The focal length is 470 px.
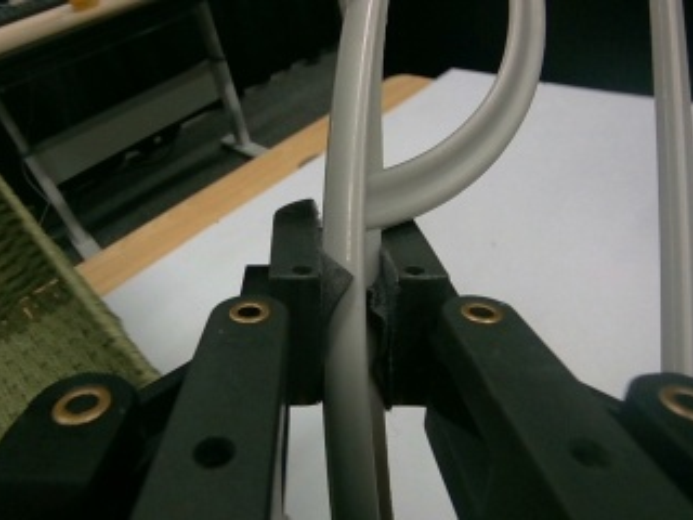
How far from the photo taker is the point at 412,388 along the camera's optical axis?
89 mm

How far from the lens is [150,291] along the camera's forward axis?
0.401 m

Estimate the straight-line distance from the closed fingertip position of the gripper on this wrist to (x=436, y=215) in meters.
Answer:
0.326

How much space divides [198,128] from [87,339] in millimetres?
1998

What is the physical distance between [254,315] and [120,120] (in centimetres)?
174.6

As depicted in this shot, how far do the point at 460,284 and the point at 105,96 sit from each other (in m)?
1.577

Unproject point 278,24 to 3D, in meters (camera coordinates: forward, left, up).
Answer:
(2.255, 0.334, 1.142)

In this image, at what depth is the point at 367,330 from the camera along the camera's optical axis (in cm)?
8.8

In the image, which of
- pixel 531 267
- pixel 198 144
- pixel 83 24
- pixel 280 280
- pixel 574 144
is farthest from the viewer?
pixel 198 144

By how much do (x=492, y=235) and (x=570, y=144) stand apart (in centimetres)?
16.4

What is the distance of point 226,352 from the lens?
6.7cm

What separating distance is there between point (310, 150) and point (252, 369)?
1.757 ft

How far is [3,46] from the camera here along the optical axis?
88.7 centimetres

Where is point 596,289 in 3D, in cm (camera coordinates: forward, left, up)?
(34.0, -17.2, -2.0)

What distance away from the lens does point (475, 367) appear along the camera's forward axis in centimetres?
6.9

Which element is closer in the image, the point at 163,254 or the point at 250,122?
the point at 163,254

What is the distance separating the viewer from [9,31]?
100.6cm

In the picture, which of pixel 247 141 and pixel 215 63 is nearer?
pixel 215 63

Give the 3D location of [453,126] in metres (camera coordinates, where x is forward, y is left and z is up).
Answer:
(0.538, -0.119, 0.150)

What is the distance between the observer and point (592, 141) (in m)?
0.481

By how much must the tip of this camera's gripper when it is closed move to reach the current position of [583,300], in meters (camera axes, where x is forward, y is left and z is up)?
(0.222, -0.160, -0.025)

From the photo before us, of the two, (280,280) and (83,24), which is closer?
(280,280)

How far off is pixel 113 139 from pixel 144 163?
40.5 cm

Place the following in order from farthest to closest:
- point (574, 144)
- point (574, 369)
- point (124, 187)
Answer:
point (124, 187)
point (574, 144)
point (574, 369)

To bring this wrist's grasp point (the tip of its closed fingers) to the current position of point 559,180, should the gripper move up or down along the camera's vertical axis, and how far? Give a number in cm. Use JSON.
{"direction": "up", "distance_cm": 7.3}

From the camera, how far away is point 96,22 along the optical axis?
94.5 centimetres

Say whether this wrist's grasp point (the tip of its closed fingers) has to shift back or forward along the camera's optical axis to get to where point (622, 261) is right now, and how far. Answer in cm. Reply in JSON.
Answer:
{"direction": "forward", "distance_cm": 24.5}
